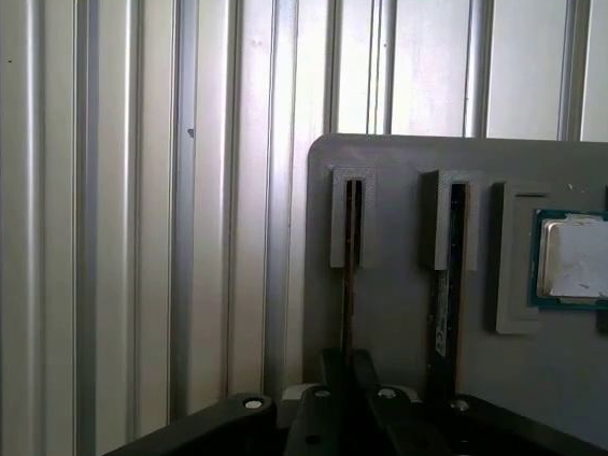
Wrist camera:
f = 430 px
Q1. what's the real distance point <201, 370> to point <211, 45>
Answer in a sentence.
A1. distance from point <201, 370> to point <211, 45> is roughly 0.133 meters

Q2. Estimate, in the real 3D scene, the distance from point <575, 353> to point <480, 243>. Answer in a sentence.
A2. As the crow flies, point <575, 353> to point <480, 243> is 0.061 meters.

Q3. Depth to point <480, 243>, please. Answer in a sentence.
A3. From where the picture was taken, point <480, 243> is about 0.165 meters away.

